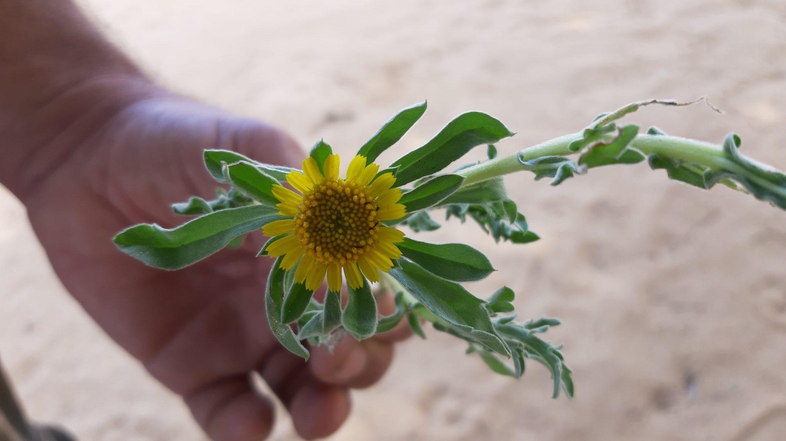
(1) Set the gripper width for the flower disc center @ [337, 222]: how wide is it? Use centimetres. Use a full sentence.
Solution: The true width of the flower disc center @ [337, 222] is 1.9 cm.
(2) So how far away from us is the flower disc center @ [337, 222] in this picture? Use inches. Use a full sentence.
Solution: The range from the camera to the flower disc center @ [337, 222] is 6.9 in.
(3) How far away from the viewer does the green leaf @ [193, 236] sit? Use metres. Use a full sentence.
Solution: Looking through the camera, the green leaf @ [193, 236] is about 0.174 m away.
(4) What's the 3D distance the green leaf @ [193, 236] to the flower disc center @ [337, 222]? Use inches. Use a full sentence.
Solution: The actual distance between the green leaf @ [193, 236] and the flower disc center @ [337, 222] is close to 1.3 in.
